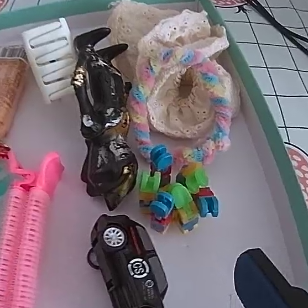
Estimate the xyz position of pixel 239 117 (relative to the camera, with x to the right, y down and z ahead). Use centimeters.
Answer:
(6.1, -2.5, 23.6)

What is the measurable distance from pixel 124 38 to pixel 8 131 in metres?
0.103

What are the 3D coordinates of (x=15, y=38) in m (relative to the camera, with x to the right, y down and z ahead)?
(-0.119, -0.103, 0.269)

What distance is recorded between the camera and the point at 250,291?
9.9 cm

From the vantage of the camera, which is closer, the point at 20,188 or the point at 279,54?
the point at 20,188

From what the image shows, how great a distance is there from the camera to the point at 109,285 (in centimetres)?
16.2

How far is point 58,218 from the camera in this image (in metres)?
0.196

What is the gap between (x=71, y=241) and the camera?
18.9cm

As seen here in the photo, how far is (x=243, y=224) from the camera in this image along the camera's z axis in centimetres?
19.9

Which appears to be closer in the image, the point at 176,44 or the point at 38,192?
the point at 38,192

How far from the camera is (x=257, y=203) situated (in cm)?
20.6

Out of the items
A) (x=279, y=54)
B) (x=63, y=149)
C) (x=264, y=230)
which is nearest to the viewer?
(x=264, y=230)

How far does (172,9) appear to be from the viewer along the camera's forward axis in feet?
0.917

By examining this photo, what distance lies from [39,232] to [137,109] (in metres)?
0.090

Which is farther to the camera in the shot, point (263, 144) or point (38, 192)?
point (263, 144)

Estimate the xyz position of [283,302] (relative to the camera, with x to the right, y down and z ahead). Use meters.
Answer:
(0.035, 0.038, 0.080)

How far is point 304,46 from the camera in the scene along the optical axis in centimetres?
28.4

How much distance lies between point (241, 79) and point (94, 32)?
0.347ft

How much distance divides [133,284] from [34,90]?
16.6cm

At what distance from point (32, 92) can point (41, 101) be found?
1.1 cm

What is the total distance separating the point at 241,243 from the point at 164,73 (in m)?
0.110

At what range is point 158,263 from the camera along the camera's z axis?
0.165m

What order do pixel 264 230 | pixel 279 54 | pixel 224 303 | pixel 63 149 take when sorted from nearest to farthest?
pixel 224 303 < pixel 264 230 < pixel 63 149 < pixel 279 54
